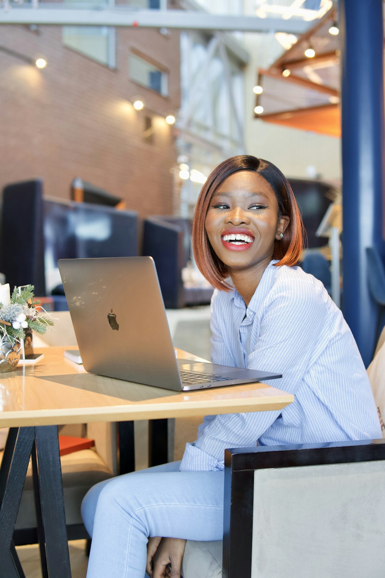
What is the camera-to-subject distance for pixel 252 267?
4.35 feet

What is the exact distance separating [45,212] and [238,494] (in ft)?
18.9

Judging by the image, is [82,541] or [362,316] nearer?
[82,541]

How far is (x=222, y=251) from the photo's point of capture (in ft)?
4.29

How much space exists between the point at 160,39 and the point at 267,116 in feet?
15.4

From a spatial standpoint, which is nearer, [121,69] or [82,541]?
[82,541]

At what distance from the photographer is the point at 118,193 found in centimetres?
898

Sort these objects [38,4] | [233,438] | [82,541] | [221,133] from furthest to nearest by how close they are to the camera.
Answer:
[221,133] → [38,4] → [82,541] → [233,438]

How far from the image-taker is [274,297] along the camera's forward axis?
1127mm

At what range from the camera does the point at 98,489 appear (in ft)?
4.01

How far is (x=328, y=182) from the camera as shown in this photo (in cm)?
938

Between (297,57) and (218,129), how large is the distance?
789 cm

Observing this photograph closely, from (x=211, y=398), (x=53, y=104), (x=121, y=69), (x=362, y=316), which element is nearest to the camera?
(x=211, y=398)

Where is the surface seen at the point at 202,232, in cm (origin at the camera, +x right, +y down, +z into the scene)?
(3, -15, 140)

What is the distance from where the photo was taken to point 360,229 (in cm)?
325

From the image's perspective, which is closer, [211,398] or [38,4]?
[211,398]

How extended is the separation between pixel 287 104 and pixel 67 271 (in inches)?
218

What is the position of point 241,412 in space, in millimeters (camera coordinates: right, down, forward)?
(79, 197, 875)

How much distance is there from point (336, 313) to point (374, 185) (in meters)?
2.25

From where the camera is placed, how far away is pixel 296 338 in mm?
1081

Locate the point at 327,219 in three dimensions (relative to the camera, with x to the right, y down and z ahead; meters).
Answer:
(1.31, -0.68, 5.30)

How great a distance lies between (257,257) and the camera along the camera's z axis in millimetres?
1296

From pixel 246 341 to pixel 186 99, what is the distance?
36.0ft
